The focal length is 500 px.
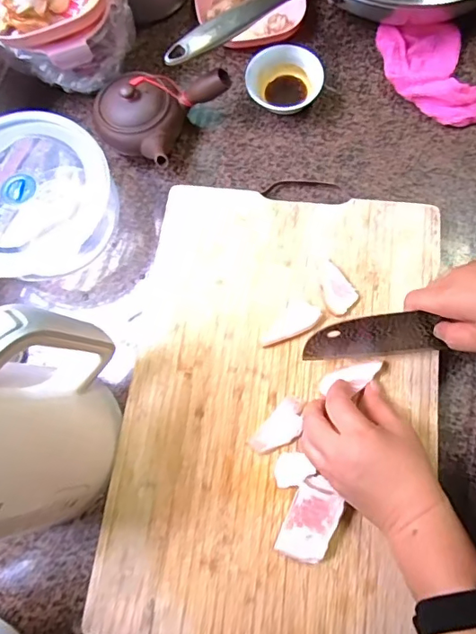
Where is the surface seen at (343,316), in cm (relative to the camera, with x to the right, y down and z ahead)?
(11.1, -0.2, 52.1)

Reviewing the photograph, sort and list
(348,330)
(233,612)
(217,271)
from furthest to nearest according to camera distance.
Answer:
(217,271), (233,612), (348,330)

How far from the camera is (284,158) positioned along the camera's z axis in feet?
1.95

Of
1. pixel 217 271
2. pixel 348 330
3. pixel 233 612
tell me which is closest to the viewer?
pixel 348 330

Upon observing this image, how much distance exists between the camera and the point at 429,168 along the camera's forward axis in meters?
0.56

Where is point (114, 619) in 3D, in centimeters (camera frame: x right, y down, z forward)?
(-10.5, 26.3, 51.1)

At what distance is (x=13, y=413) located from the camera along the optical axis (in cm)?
47.5

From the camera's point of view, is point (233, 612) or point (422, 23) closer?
point (233, 612)

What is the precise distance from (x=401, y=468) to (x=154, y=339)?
286mm

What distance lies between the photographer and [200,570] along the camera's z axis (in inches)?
20.11

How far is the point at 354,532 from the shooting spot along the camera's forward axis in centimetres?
48.9

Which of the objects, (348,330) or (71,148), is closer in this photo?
(348,330)

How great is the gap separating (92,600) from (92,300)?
28.5 centimetres

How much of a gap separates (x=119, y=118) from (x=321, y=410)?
1.284 feet

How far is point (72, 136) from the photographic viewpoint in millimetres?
546

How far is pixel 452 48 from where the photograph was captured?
57.8 centimetres

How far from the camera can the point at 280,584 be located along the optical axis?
1.625ft

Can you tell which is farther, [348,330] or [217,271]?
[217,271]

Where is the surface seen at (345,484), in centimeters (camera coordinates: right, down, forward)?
(9.3, 13.9, 44.2)

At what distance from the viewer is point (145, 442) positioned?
533mm

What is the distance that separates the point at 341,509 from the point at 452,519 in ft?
0.34

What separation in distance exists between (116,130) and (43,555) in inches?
17.42

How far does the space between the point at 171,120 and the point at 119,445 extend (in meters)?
0.35
